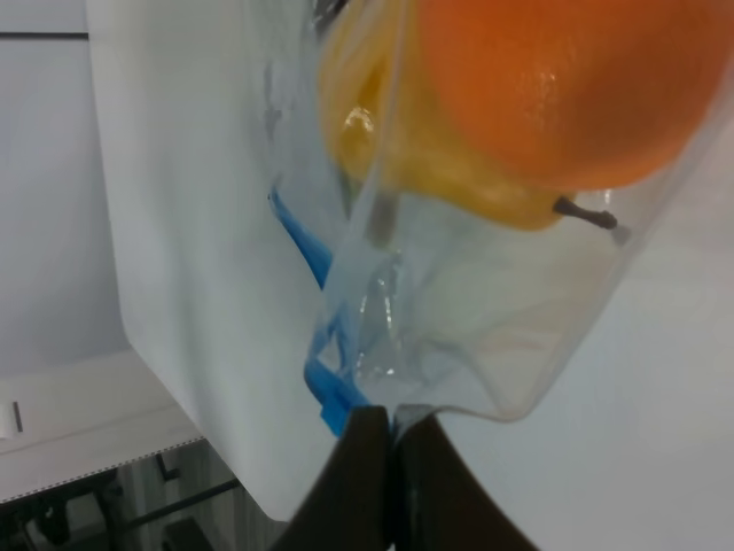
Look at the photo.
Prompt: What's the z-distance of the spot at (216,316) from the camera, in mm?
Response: Approx. 536 millimeters

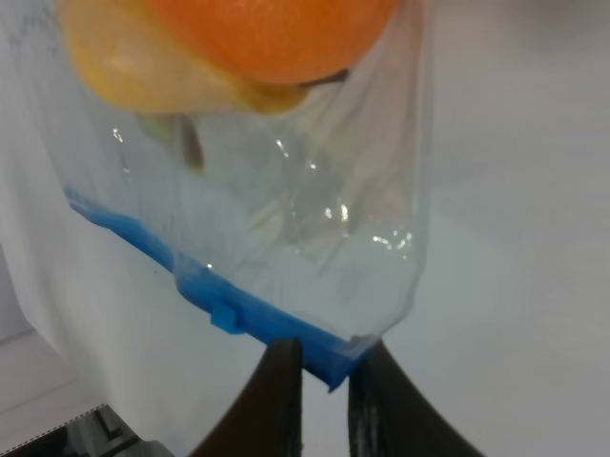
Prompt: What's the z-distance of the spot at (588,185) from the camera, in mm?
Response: Approx. 158 millimeters

